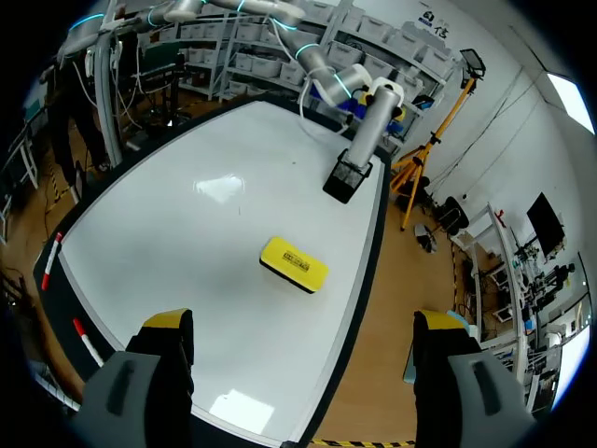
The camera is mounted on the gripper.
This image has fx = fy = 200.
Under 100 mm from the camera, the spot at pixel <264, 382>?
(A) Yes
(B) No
B
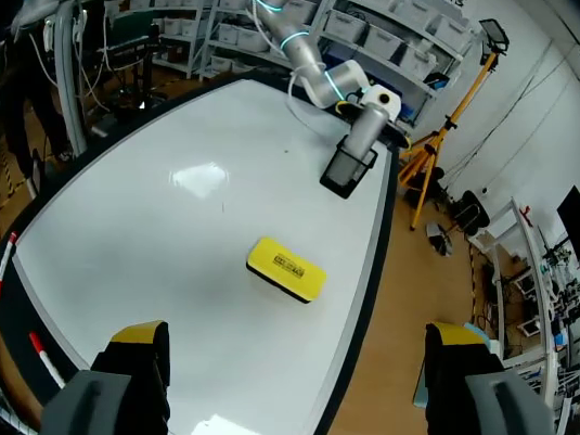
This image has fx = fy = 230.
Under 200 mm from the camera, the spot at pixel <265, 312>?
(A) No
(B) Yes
A
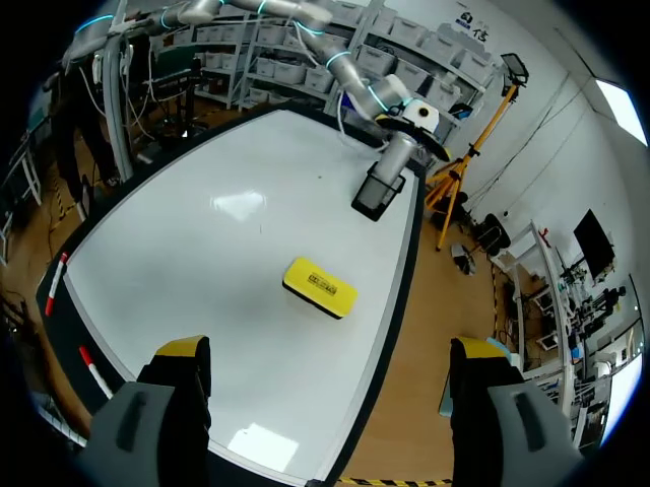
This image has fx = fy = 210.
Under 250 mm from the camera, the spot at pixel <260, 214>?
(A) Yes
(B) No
B
